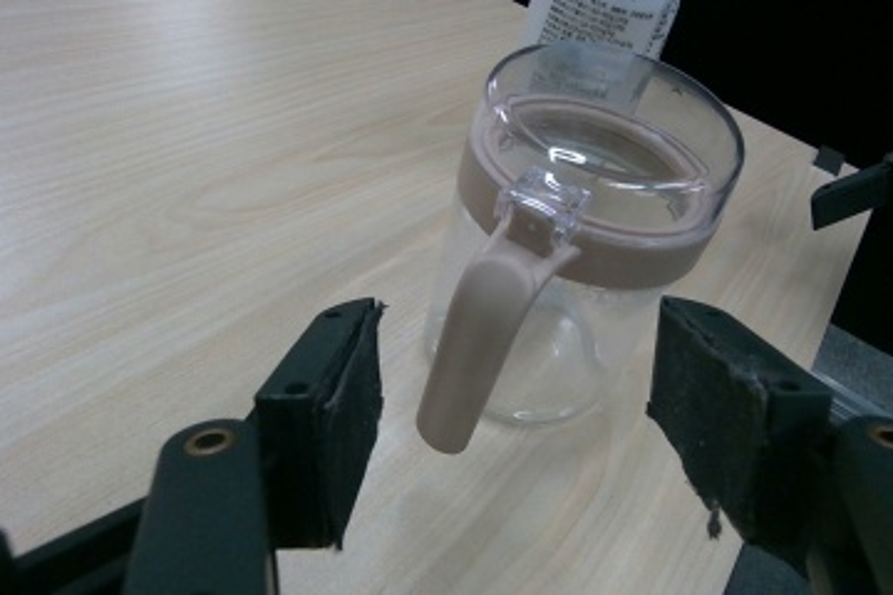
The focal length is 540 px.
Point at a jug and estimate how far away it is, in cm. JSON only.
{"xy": [539, 330], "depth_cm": 16.5}
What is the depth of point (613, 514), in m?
0.18
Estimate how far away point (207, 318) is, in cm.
20.4
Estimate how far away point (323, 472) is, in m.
0.07
